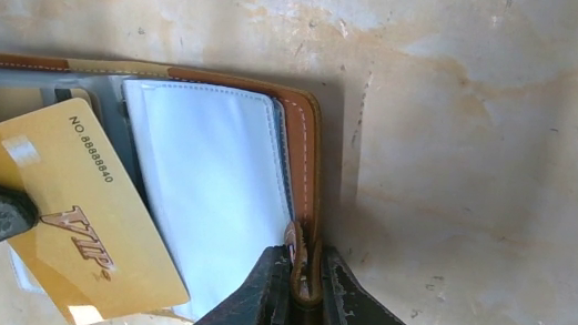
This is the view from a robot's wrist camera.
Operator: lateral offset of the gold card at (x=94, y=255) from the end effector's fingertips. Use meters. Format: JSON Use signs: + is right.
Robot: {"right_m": -0.079}
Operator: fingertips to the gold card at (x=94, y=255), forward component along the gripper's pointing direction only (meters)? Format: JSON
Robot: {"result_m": 0.015}
